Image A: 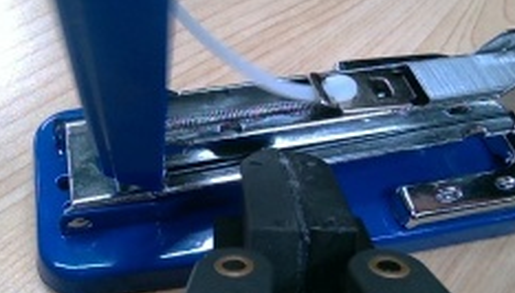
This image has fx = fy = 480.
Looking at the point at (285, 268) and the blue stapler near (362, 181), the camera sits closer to the point at (285, 268).
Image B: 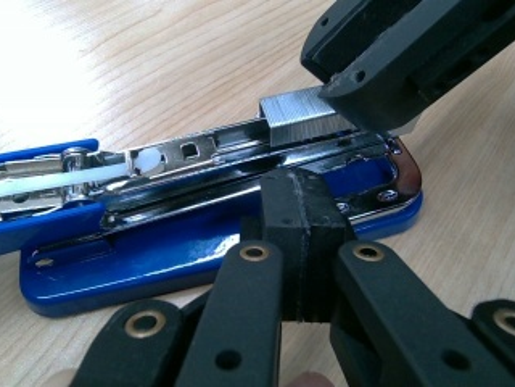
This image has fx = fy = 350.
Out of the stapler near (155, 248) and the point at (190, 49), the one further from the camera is the point at (190, 49).
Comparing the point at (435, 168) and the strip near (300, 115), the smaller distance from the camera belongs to the strip near (300, 115).
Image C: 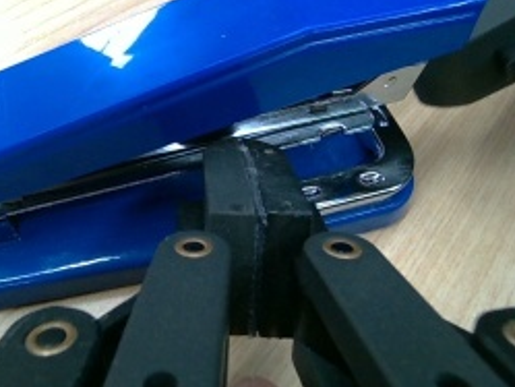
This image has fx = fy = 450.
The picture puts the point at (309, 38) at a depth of 3 in.
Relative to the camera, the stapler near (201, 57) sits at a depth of 3 in.
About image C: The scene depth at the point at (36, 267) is 4 in.
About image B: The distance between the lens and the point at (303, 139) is 4 in.
